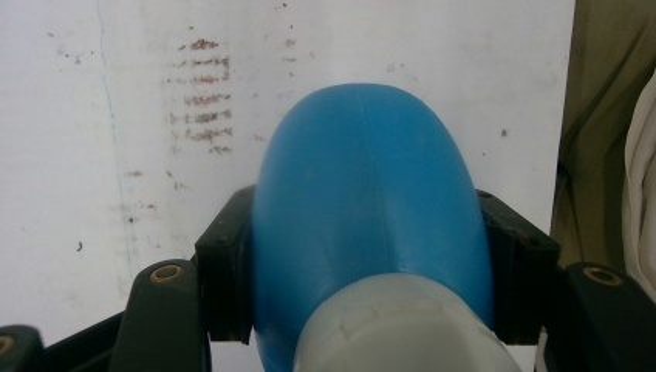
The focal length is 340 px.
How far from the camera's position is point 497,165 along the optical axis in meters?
0.23

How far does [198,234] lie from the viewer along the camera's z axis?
8.99 inches

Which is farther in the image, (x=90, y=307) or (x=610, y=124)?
(x=610, y=124)

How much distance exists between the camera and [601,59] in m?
0.32

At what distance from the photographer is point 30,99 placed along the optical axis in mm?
209

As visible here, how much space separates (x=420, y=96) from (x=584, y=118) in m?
0.25

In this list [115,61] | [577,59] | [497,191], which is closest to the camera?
[115,61]

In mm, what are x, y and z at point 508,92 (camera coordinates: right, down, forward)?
(120, -63, 222)

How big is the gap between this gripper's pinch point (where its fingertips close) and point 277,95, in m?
0.13

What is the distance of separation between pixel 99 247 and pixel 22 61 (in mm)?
125

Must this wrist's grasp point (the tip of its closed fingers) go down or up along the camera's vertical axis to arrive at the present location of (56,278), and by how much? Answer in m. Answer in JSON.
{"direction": "down", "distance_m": 0.056}

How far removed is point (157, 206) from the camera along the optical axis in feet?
0.74

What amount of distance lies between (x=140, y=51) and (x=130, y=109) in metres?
0.04

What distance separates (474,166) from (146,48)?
0.23 meters

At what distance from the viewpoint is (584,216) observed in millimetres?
357

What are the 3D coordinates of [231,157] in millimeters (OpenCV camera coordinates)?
(-64, -19, 221)

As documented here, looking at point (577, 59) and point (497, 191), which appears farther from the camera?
point (577, 59)

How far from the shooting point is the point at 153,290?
0.213 feet

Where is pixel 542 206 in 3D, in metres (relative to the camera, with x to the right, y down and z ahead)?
(0.152, 0.014, 0.237)

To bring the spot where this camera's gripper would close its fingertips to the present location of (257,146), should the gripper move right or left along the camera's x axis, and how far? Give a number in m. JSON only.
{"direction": "left", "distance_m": 0.056}

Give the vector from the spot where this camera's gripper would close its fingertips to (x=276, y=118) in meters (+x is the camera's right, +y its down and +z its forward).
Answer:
(-0.043, -0.051, 0.104)

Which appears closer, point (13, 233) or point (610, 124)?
point (13, 233)

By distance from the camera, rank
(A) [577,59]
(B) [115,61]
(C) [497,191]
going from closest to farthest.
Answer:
1. (B) [115,61]
2. (C) [497,191]
3. (A) [577,59]

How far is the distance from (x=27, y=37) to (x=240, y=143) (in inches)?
5.57

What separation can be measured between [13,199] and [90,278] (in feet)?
0.23

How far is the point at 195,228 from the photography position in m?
0.23

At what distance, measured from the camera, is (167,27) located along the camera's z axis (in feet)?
0.68
